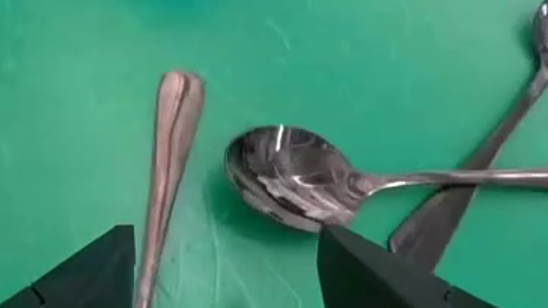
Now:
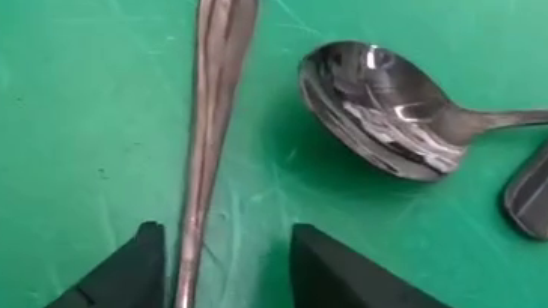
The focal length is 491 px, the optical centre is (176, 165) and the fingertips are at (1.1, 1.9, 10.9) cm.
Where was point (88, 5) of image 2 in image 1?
[73, 96]
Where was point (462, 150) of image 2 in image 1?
[351, 207]
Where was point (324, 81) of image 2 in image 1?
[242, 162]
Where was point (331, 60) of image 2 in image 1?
[247, 148]
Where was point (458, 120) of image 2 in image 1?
[353, 183]
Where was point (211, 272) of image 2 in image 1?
[162, 303]
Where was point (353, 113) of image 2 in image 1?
[262, 182]
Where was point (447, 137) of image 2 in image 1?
[340, 197]
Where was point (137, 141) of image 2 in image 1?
[107, 205]
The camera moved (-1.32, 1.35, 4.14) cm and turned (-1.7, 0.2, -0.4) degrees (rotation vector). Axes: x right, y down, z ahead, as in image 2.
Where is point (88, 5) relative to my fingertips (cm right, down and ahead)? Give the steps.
Same point in image 1: (73, 96)
Lens distortion: small
Corrected for the turn = (73, 96) rotated by (1.7, -0.2, 0.4) degrees = (71, 80)
Shift in y = 80 - 5 = 75 px
Pixels from centre = 80 - 165 = -85 px
Depth = (focal length · move down - pixels from centre · move ahead) / shift = (491 · 1.35 - (-85) · 4.14) / 75 = (662.85 - (-351.9)) / 75 = 1014.75 / 75 = 13.5 cm
Right of the camera = (x - centre x) · depth / focal length = (88 - 176) · 13.5 / 491 = -2.4 cm
Down from the camera = (y - centre y) · depth / focal length = (5 - 165) · 13.5 / 491 = -4.4 cm
Offset = (right, down, depth) - fingertips = (-2.4, -4.4, 13.5) - (1.1, 1.9, 10.9) = (-3.5, -6.3, 2.6) cm
Would the fingertips close on that exact spot? no
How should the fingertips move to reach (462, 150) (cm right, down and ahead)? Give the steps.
Same point in image 1: (351, 207)
Lens distortion: small
Corrected for the turn = (351, 207) rotated by (1.7, -0.2, 0.4) degrees = (348, 194)
Shift in x = 348 - 462 = -114 px
Pixels from centre = 348 - 176 = 172 px
Depth = (focal length · move right - pixels from centre · move ahead) / shift = (491 · (-1.32) - 172 · 4.14) / (-114) = (-648.12 - 712.08) / (-114) = -1360.2 / (-114) = 11.9 cm
Right of the camera = (x - centre x) · depth / focal length = (462 - 176) · 11.9 / 491 = 6.9 cm
Down from the camera = (y - centre y) · depth / focal length = (150 - 165) · 11.9 / 491 = -0.4 cm
Offset = (right, down, depth) - fingertips = (6.9, -0.4, 11.9) - (1.1, 1.9, 10.9) = (5.8, -2.3, 1.0) cm
Would the fingertips close on that exact spot? no
